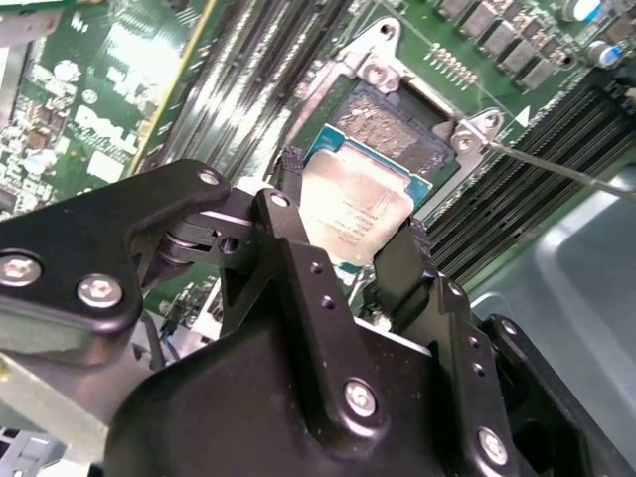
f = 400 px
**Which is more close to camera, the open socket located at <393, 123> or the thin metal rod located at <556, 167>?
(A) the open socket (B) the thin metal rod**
(B) the thin metal rod

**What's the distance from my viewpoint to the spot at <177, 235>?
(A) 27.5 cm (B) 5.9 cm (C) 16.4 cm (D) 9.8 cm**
(D) 9.8 cm

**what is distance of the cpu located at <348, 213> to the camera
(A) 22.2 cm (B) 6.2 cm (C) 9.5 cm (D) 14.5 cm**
(D) 14.5 cm

